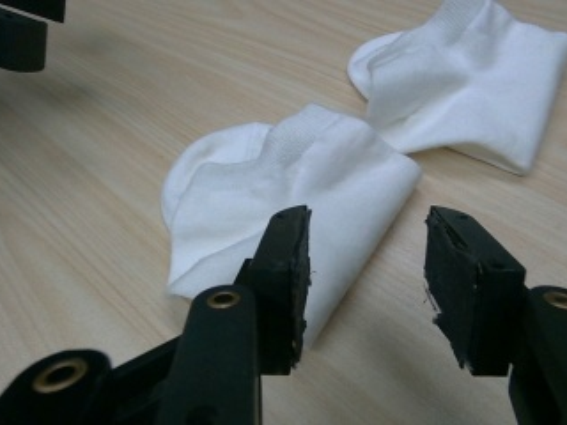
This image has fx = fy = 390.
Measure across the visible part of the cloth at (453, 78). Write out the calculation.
Real size ≈ 10.1 cm
Edges: (360, 47), (548, 110)
Size in pixels = sqrt((548 - 360)^2 + (110 - 47)^2) = 198 px
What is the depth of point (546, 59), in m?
0.173
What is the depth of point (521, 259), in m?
0.140
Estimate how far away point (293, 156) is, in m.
0.148
